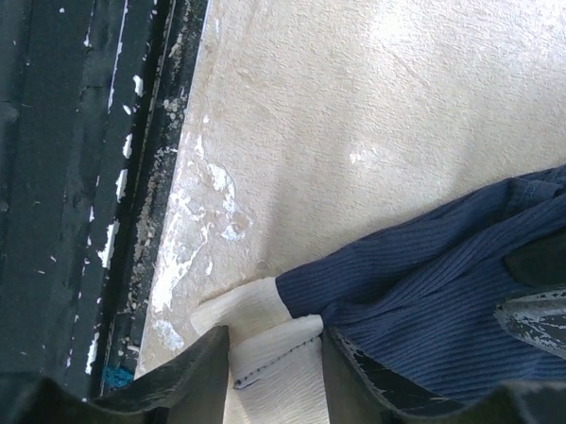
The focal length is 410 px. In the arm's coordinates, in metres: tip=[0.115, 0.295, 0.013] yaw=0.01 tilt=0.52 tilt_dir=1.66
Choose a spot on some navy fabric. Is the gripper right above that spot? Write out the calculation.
Navy fabric: at (408, 288)
Going straight down, the gripper lands at: (274, 332)
Error right in the image ≈ 0.046 m
Error up in the image ≈ 0.018 m
Image right, in the arm's axes = (cos(yaw), sin(yaw)) = (cos(0.01), sin(0.01)) = (1.000, 0.010)
Image up, in the arm's axes = (-sin(yaw), cos(yaw)) = (-0.010, 1.000)
Move = error right × image right + error up × image up = 0.046 × (1.000, 0.010) + 0.018 × (-0.010, 1.000) = (0.046, 0.018) m
Target = tip + move = (0.115, 0.295) + (0.046, 0.018) = (0.161, 0.313) m
Length of the move = √(0.046² + 0.018²) = 0.049 m
Lined up (within 0.02 m)? 0.049 ≥ 0.02, so no
